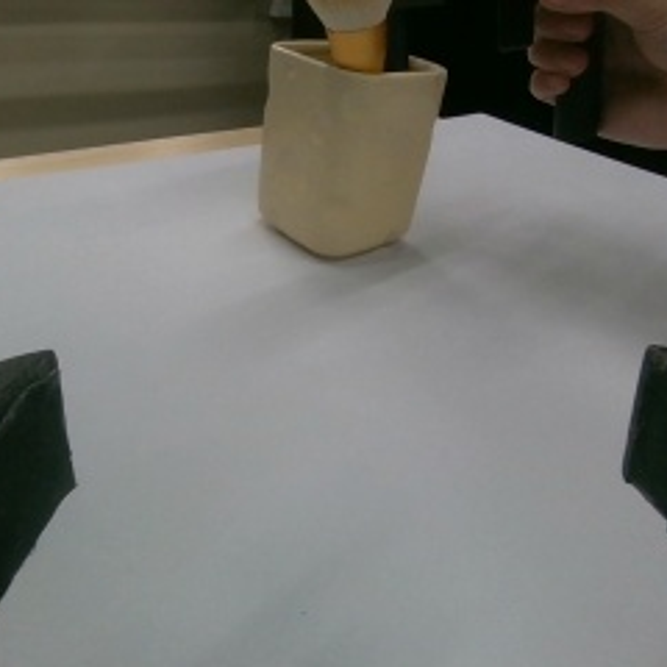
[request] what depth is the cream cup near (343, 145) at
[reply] 31.9 centimetres
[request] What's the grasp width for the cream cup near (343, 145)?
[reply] 9.5 centimetres
